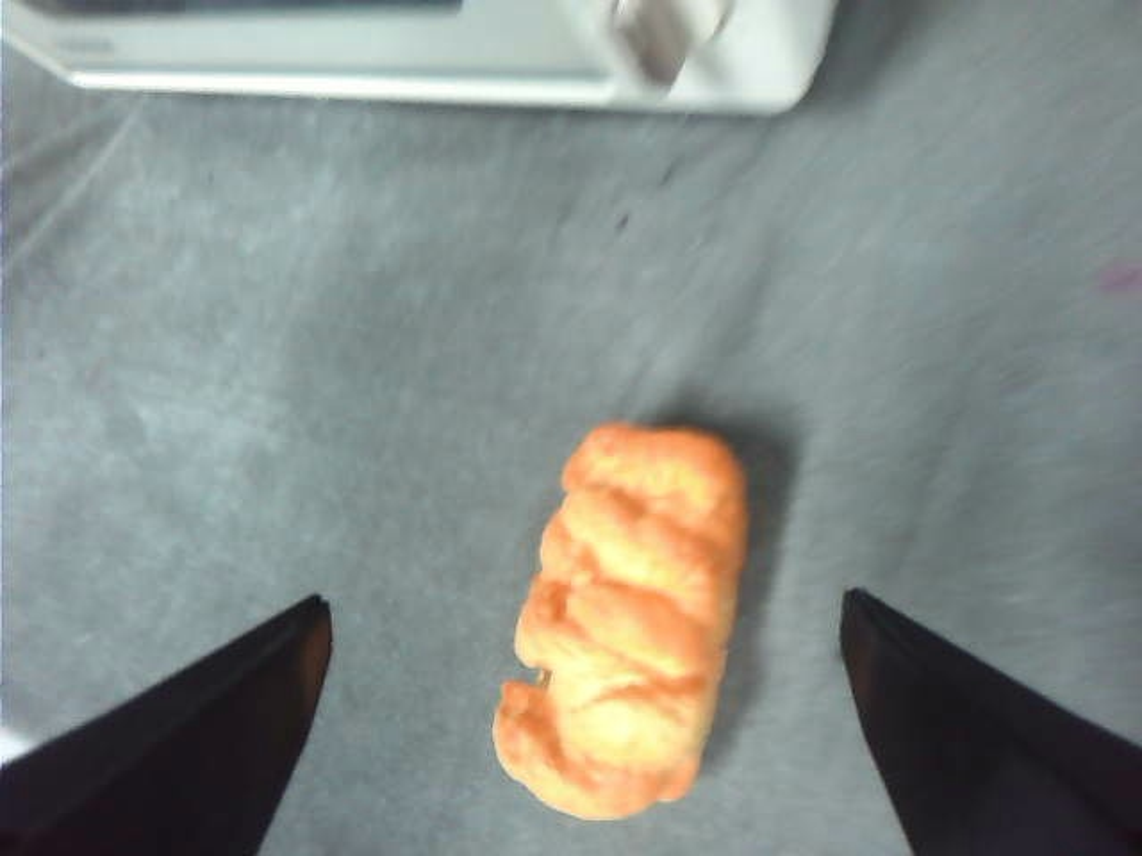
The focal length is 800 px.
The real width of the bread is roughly 0.056m.
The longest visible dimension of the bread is 0.105m.
